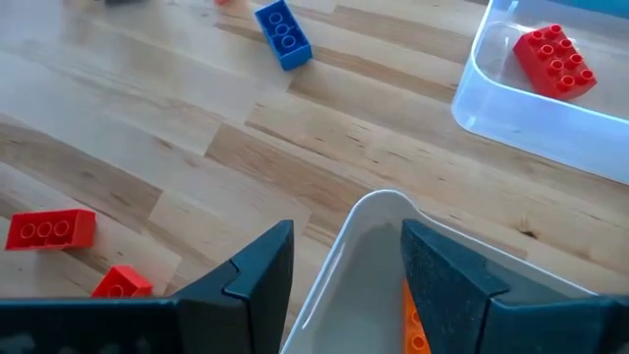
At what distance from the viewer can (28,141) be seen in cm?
33.1

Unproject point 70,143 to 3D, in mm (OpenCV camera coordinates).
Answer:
(-258, -36, 325)

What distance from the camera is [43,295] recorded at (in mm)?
282

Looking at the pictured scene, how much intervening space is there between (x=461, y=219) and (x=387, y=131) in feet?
0.323

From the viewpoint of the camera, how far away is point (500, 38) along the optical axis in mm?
300

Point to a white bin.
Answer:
[377,212]

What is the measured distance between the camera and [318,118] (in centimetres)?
30.4

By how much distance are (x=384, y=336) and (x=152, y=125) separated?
0.292 metres

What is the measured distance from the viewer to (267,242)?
0.284 ft

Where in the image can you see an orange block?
[412,320]

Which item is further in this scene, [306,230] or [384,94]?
[384,94]

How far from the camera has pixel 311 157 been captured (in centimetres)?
29.3

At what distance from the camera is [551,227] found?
0.250 m

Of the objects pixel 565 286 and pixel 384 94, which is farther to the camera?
pixel 384 94

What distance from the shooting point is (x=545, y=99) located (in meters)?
0.197

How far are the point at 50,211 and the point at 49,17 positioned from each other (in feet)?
0.851

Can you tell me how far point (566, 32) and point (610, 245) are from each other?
0.195m

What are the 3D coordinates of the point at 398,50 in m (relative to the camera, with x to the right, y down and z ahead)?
(0.077, -0.125, 0.312)

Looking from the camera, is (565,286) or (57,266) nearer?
(565,286)
